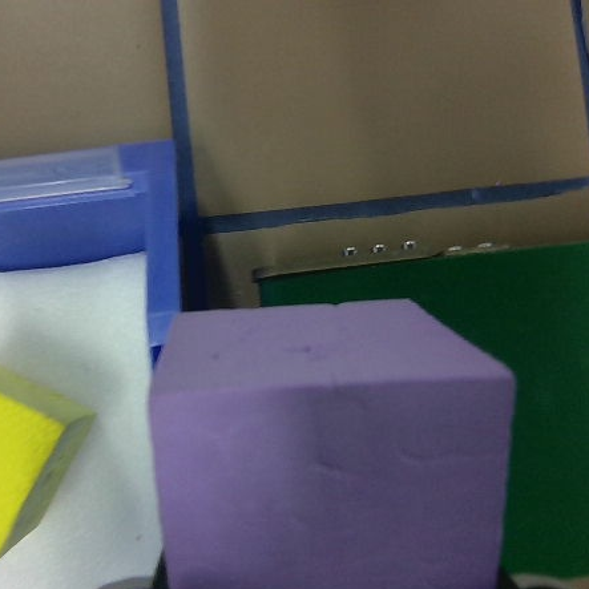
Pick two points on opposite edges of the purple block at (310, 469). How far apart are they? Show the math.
Real size ≈ 5.6 cm
Edge pixels: (156, 469), (505, 469)
Size in pixels = 505 − 156 = 349 px
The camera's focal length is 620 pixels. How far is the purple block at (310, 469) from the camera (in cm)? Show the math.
Depth = focal length × real size / size in pixels = 620 × 5.6 / 349 = 9.9 cm
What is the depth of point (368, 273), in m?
0.278
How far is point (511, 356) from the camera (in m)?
0.279
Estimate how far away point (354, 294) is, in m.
0.277
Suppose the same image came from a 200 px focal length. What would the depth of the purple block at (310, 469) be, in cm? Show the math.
Depth = focal length × real size / size in pixels = 200 × 5.6 / 349 = 3.2 cm
